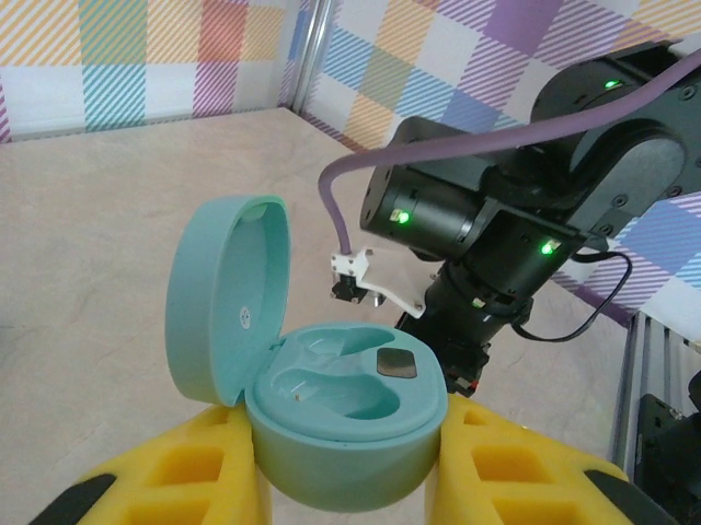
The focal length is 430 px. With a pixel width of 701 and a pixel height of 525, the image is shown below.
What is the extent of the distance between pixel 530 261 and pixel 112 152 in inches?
20.38

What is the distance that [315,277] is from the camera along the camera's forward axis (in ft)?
1.598

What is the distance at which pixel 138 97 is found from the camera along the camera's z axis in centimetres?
60.8

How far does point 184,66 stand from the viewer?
640 millimetres

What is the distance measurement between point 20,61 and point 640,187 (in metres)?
0.596

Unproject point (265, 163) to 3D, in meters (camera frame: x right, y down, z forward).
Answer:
(-0.119, -0.152, 0.648)

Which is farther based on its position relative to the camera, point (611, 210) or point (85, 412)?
point (85, 412)

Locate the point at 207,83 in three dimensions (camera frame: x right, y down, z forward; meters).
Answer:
(-0.222, -0.293, 0.695)

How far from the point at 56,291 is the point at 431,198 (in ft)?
1.070

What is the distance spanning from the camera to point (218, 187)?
22.03 inches

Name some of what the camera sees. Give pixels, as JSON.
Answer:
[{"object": "open teal charging case", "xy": [348, 408]}]

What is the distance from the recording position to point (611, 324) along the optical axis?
2.041ft

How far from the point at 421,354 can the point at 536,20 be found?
27.66 inches

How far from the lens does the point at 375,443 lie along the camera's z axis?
0.220ft

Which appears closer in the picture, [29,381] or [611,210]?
[611,210]

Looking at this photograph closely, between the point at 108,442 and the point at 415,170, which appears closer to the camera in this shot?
the point at 415,170

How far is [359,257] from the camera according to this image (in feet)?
1.063

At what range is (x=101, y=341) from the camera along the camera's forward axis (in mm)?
341
